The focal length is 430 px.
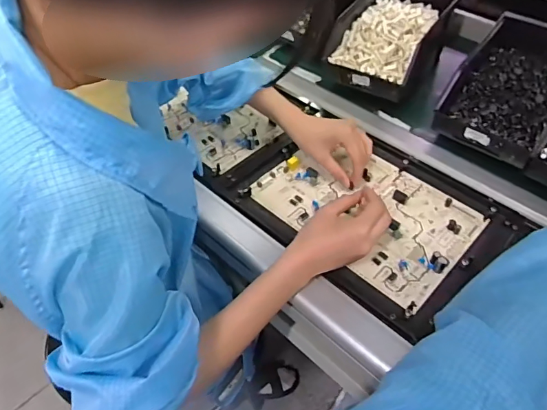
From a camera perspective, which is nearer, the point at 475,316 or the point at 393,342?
the point at 475,316

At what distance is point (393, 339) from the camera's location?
47.6 centimetres

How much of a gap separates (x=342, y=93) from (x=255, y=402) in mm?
795

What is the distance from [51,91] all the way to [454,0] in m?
0.704

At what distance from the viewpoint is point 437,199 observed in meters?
0.616

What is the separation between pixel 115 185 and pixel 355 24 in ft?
1.967

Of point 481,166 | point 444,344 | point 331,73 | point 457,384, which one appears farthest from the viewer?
point 331,73

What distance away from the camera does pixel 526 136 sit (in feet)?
2.050

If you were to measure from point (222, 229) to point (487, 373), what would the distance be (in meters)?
0.360

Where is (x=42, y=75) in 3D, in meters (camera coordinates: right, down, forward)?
(-0.148, -0.083, 0.272)

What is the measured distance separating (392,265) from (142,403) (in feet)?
1.083

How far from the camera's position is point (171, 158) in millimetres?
380

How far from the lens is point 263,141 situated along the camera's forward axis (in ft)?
2.295

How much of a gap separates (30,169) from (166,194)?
109 millimetres

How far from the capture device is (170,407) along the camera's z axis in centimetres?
39.6

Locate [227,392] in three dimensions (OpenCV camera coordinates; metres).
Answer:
(-0.077, 0.311, 0.706)

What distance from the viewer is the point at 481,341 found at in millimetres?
312

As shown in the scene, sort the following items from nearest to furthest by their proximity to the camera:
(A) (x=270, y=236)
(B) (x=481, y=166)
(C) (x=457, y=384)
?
1. (C) (x=457, y=384)
2. (A) (x=270, y=236)
3. (B) (x=481, y=166)

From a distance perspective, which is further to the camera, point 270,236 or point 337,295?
point 270,236

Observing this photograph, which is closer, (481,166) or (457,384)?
(457,384)

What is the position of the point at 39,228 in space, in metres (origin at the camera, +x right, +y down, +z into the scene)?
(-0.164, 0.017, 0.299)

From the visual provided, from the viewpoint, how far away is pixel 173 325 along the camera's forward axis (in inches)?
16.36

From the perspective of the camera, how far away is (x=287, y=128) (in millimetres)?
618
